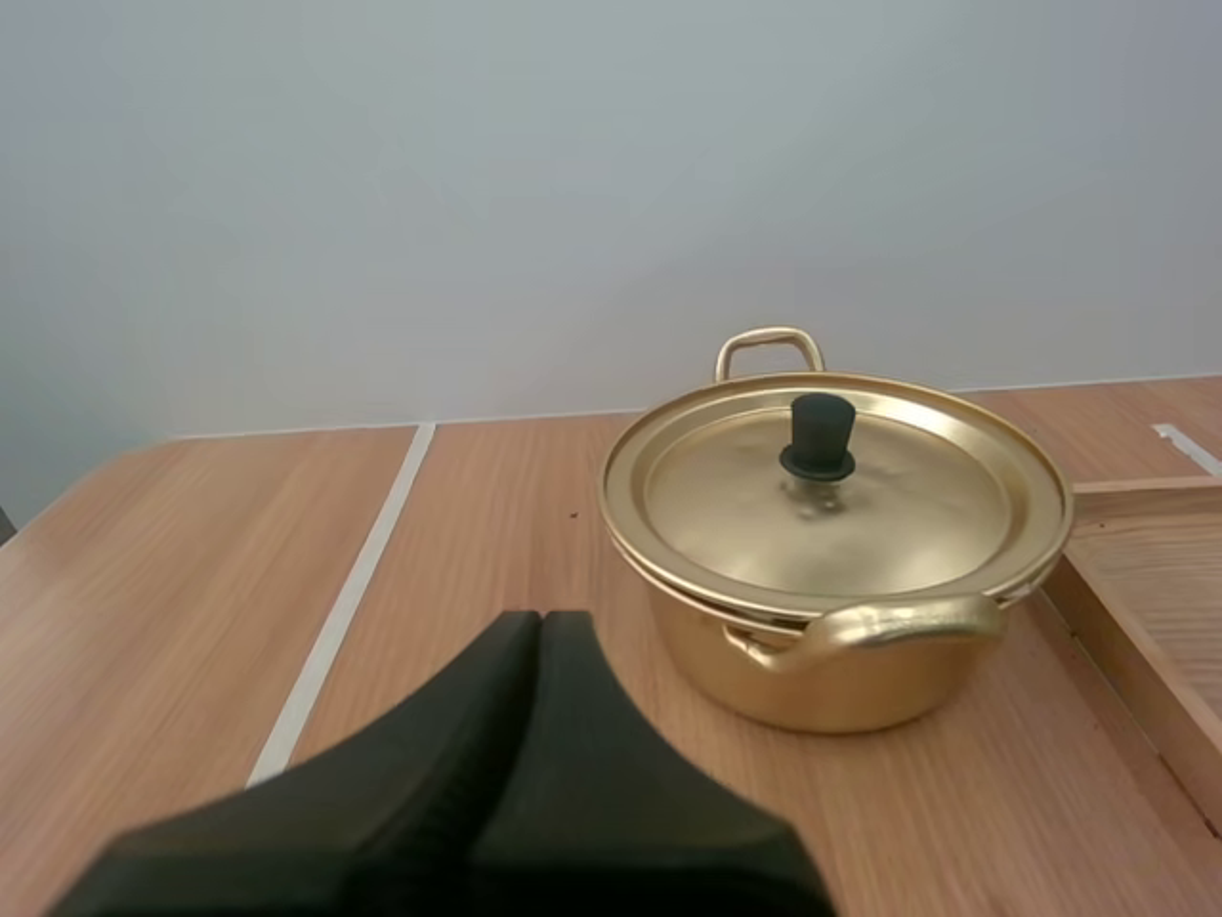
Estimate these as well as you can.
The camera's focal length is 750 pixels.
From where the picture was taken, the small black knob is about 26.6 cm away.
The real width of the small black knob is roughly 2.0 cm.
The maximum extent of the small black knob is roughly 3.2 cm.
